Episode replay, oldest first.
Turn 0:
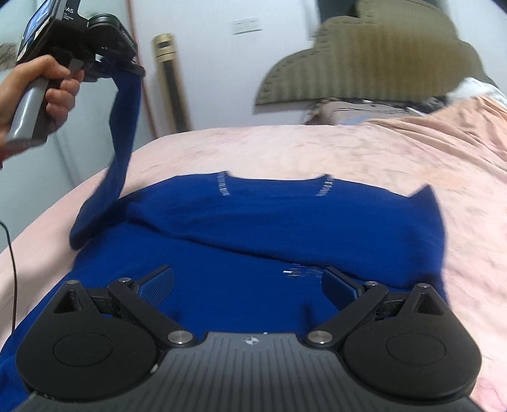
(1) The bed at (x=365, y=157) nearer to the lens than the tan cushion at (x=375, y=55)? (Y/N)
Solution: Y
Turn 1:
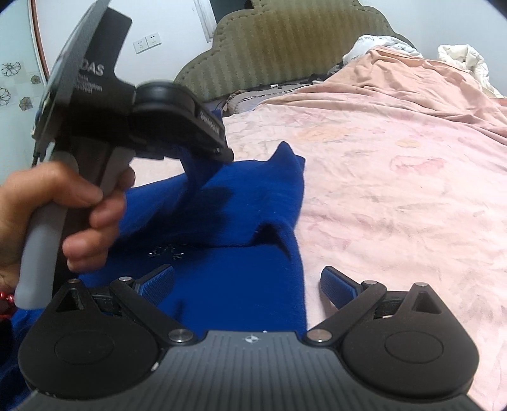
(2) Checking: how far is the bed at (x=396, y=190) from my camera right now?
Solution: 212 millimetres
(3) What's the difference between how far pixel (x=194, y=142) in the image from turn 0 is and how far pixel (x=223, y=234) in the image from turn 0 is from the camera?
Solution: 414 millimetres
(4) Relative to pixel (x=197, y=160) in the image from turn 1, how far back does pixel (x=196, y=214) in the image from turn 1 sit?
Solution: 65 millimetres
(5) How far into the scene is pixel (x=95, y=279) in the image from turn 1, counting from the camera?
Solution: 206 millimetres
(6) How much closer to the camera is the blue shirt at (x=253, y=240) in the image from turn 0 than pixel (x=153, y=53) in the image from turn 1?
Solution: 878 millimetres
